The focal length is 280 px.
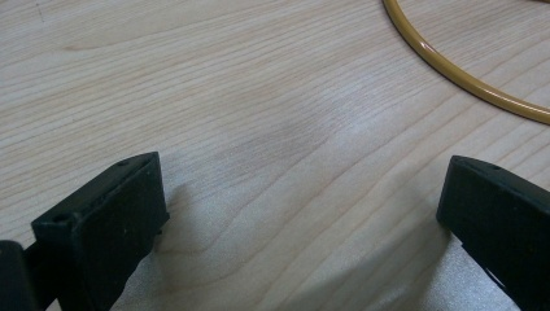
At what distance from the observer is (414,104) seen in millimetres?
117

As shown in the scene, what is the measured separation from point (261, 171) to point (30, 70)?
0.380 ft

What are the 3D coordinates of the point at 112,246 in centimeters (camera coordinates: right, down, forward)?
(-3.5, 2.0, 6.1)

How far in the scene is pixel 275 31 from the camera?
0.134 metres

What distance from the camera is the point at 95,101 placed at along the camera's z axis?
0.389 ft

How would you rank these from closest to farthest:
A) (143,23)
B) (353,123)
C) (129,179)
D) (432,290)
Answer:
(129,179) < (432,290) < (353,123) < (143,23)

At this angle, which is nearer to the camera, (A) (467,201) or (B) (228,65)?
(A) (467,201)

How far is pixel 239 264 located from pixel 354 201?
45mm

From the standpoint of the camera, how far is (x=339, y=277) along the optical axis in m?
0.090

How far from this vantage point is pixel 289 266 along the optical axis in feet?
0.301

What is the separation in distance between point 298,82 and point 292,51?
0.059 feet

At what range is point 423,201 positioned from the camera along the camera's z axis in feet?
0.329

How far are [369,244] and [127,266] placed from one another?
0.072 m

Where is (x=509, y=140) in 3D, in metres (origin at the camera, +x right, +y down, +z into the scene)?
(0.092, -0.006, 0.109)

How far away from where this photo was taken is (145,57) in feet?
0.422

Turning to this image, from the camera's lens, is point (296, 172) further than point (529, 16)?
No

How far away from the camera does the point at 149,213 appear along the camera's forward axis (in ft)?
0.250
